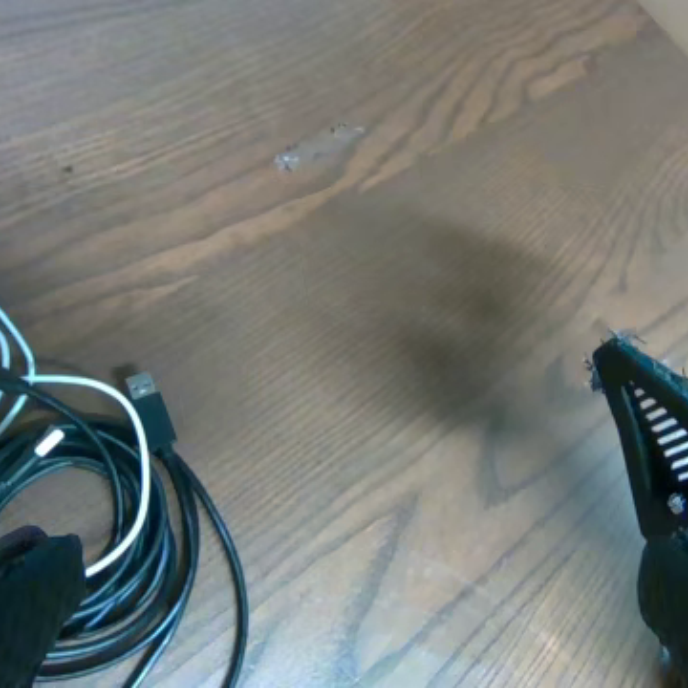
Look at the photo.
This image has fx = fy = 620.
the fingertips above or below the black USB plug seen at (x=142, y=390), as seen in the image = Below.
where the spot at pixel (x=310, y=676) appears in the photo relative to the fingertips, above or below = Below.
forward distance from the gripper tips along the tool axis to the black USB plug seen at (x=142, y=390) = 0.20 meters.
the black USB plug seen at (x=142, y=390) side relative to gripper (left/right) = Left.
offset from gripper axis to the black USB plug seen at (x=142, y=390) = 0.11 meters left, 0.09 meters down.
